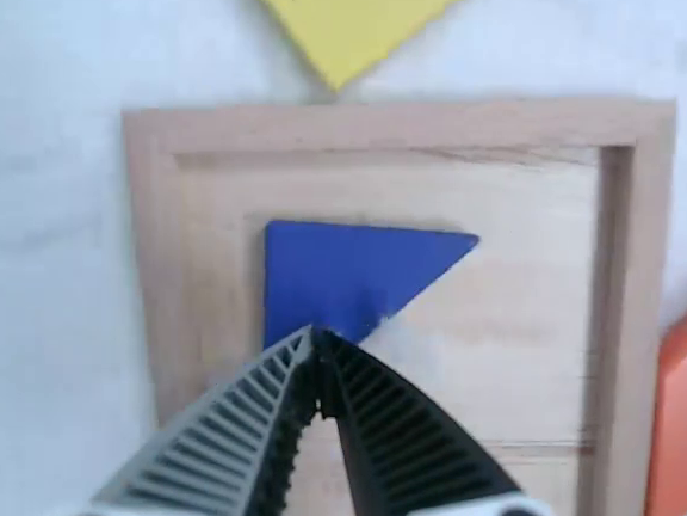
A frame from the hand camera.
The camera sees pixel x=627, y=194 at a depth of 5 inches.
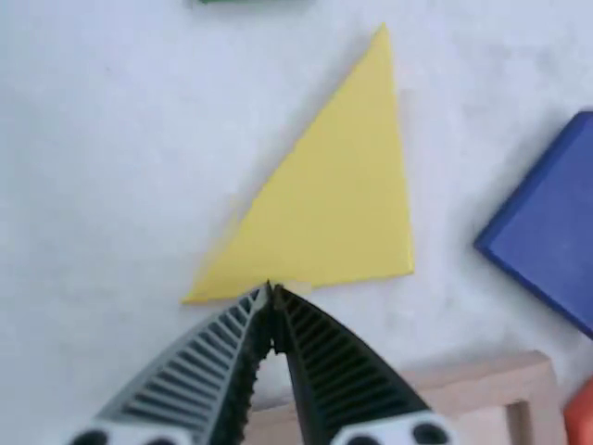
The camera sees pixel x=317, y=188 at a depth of 5 inches.
